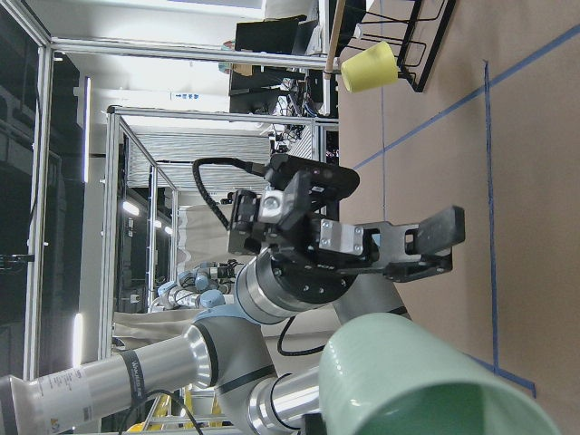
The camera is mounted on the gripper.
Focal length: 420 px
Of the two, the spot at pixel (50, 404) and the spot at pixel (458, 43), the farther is the spot at pixel (458, 43).
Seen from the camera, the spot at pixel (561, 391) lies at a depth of 46 centimeters.
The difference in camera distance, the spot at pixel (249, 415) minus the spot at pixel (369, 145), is -58 centimeters.
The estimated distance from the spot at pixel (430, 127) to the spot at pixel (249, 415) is 57 centimeters.
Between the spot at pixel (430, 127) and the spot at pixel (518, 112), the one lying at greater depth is the spot at pixel (430, 127).
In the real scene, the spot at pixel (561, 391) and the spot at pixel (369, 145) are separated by 75 centimeters, point to point.
